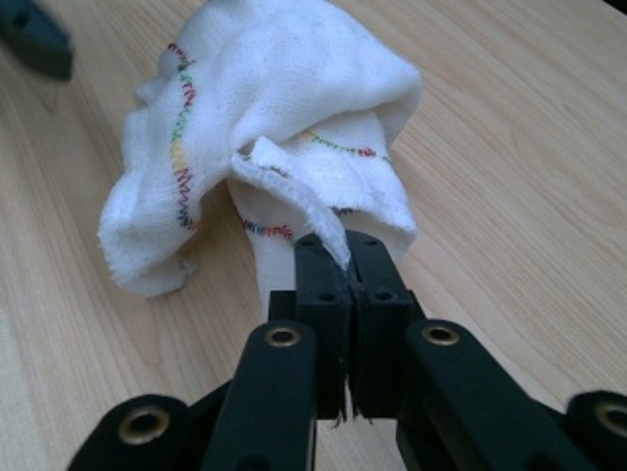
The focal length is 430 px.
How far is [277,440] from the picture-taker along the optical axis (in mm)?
49

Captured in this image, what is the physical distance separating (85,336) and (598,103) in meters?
0.345

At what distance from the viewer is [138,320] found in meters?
0.156

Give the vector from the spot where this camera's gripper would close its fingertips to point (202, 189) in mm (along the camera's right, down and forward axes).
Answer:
(-37, -20, 8)

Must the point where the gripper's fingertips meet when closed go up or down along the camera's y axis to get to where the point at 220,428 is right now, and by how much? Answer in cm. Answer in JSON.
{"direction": "down", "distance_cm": 1.7}

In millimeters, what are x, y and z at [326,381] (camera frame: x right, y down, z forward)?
(2, 27, 78)

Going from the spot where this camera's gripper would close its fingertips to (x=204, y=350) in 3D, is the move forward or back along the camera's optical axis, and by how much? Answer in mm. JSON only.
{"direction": "forward", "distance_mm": 42}

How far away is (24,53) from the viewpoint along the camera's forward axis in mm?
103

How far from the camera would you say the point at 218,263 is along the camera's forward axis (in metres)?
0.175

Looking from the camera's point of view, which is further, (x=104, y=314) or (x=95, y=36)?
(x=95, y=36)

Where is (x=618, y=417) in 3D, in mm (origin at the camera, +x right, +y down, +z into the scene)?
(39, 23, 56)

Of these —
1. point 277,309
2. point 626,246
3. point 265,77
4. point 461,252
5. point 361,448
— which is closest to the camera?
point 277,309

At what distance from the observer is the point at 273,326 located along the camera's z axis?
7.1 centimetres

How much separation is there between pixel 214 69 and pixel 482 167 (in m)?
0.168

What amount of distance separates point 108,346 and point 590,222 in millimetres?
240

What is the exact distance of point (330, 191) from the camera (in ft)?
0.421

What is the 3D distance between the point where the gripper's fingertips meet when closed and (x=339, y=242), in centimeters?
1.5

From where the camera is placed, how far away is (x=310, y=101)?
0.131 m

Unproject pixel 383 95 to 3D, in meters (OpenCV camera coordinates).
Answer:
(0.025, -0.051, 0.157)

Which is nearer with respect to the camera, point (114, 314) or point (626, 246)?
point (114, 314)

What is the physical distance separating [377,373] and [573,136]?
0.860 feet

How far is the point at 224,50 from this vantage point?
13.1 centimetres

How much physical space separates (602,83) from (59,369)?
38.2cm

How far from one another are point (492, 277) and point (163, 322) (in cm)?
14.5

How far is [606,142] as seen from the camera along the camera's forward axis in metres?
0.276

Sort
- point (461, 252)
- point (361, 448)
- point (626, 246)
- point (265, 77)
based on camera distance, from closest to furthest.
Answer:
point (265, 77) < point (361, 448) < point (461, 252) < point (626, 246)

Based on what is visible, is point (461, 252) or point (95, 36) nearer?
point (461, 252)
